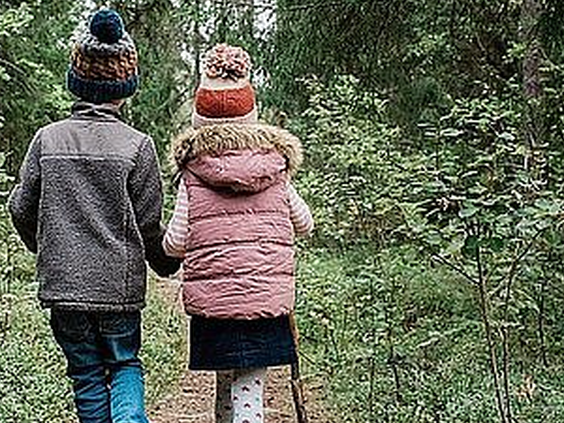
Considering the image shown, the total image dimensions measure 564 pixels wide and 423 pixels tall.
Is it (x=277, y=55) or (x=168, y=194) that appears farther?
(x=168, y=194)

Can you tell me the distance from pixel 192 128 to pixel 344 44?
7.14 meters

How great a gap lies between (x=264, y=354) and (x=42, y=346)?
472 centimetres

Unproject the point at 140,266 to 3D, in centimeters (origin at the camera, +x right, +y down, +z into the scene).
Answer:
(-68, 26, 541)

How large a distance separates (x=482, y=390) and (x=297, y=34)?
677 centimetres

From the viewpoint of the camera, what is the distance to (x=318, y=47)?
41.9 ft

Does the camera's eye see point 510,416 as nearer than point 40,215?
No

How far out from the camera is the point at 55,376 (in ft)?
27.3

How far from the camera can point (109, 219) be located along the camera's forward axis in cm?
536

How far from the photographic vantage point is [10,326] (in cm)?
1023

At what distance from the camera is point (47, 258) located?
5.32 meters

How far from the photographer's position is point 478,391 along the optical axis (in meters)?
7.93

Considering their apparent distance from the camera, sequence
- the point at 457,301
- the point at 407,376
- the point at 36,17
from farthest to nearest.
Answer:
the point at 36,17 → the point at 457,301 → the point at 407,376

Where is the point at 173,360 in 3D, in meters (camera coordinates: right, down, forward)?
(-1.10, 1.52, 11.48)

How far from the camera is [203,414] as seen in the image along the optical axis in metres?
8.86

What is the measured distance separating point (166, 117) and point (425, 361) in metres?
20.5

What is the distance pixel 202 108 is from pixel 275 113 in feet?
68.0

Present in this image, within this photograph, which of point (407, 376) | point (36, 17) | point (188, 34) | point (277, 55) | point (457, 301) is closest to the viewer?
point (407, 376)

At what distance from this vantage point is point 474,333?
10679 millimetres

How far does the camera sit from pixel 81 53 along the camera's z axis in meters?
5.41

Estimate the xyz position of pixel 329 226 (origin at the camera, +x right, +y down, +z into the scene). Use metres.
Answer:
(0.55, 0.17, 13.04)

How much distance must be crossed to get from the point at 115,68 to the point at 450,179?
92.2 inches

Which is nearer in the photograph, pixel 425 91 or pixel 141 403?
pixel 141 403
